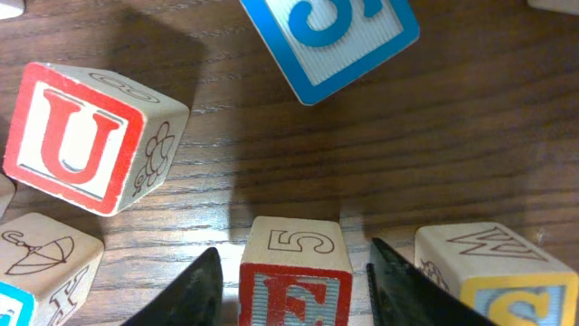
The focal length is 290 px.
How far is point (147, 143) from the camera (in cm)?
7.4
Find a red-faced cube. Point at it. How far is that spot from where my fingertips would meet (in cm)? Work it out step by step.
Where the fingertips would meet: pixel (285, 269), depth ≈ 9.5 cm
Red-faced cube: pixel (296, 267), depth ≈ 7.6 cm
Ahead = object depth - fingertip depth = 7.6 - 9.5 = -1.9 cm
Right of the fingertips ≈ 0.3 cm
Down from the fingertips ≈ -0.7 cm
Total distance = √(ahead² + right² + down²) = √((-1.9)² + 0.3² + (-0.7)²) = 2.0 cm
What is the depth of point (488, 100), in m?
0.095
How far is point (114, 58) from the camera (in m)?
0.095
